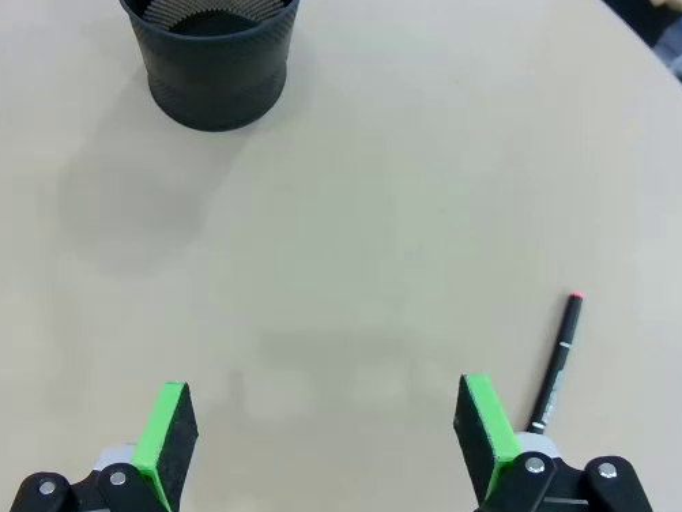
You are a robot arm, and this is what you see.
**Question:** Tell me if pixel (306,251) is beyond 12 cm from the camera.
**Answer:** Yes

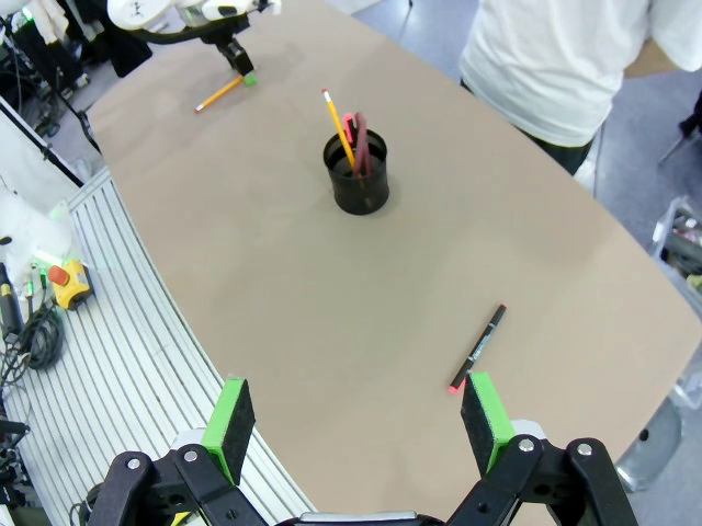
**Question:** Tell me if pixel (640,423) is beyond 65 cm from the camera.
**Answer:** No

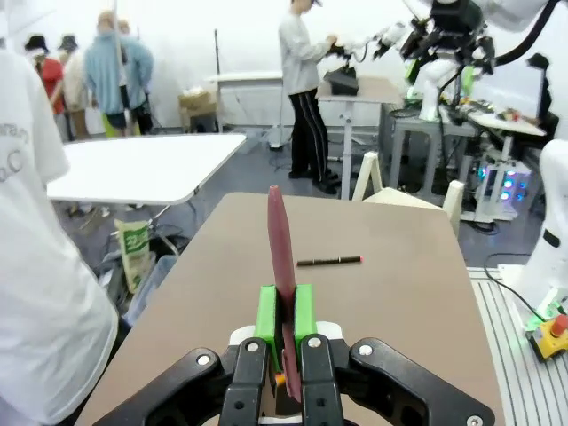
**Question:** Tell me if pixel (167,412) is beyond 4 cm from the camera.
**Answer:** Yes

